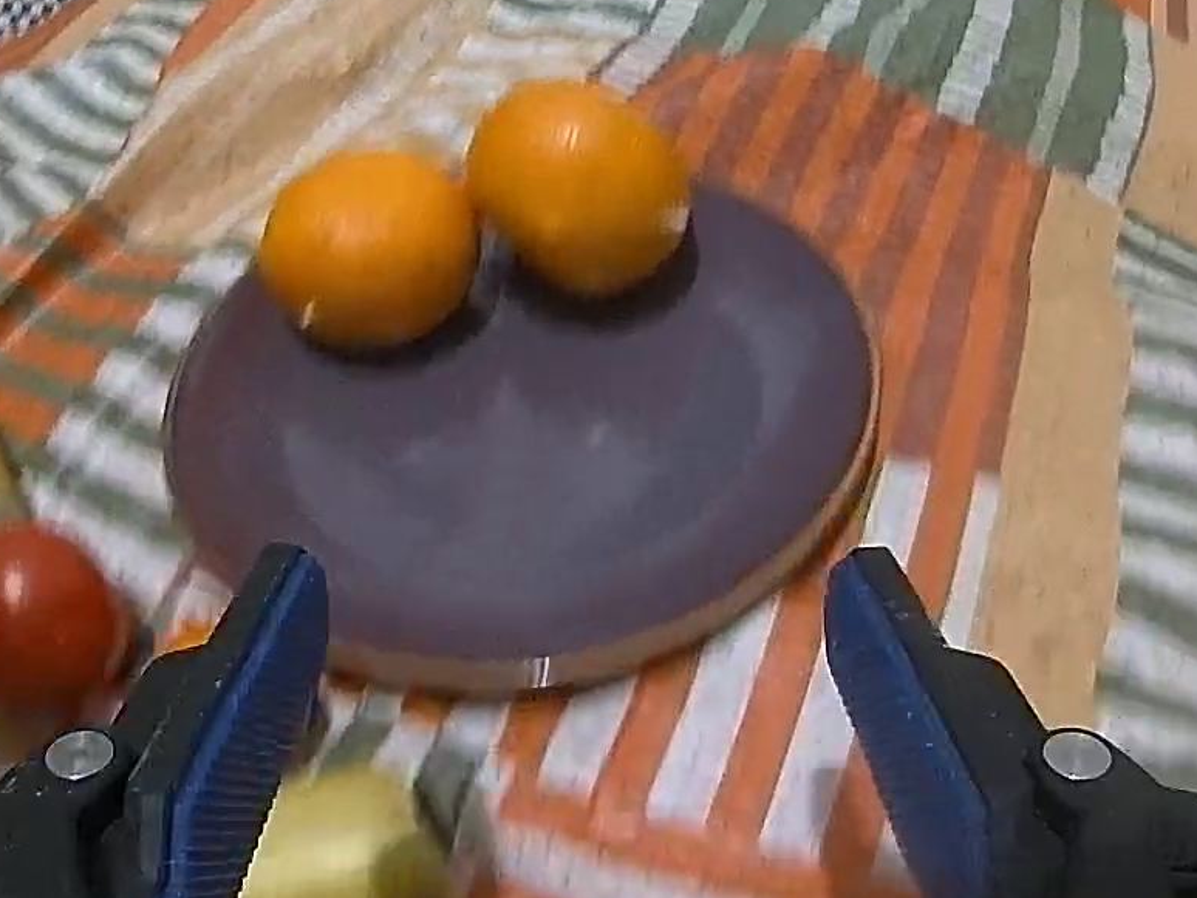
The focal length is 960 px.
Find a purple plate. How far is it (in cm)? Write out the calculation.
Pixel: (534, 498)
Opposite edges: (185, 526), (877, 393)
Apparent size = sqrt((877 - 185)^2 + (526 - 393)^2) = 705 px
Real size: about 17.8 cm
Distance from the camera = focal length * real size / apparent size = 960 * 17.8 / 705 = 24.2 cm
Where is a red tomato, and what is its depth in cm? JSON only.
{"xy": [31, 609], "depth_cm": 18.8}
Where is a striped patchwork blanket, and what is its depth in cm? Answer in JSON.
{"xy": [987, 172], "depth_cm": 34.1}
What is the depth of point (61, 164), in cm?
38.5
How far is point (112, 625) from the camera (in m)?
0.203
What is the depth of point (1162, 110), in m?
0.338
